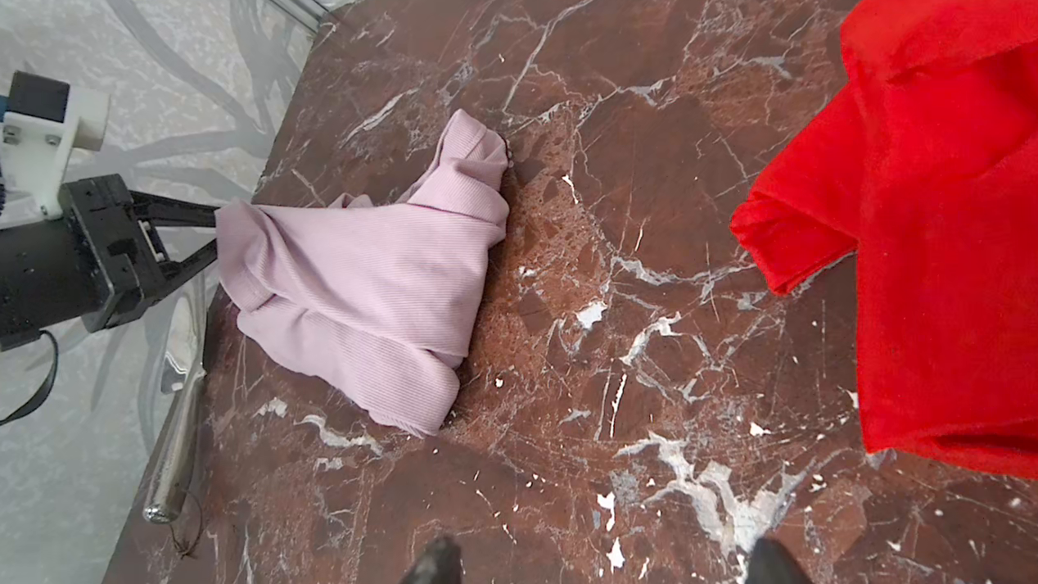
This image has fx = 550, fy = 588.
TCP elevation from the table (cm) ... 18.3
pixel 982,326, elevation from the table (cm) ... 3.4
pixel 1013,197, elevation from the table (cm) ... 6.1
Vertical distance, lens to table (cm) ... 27.2
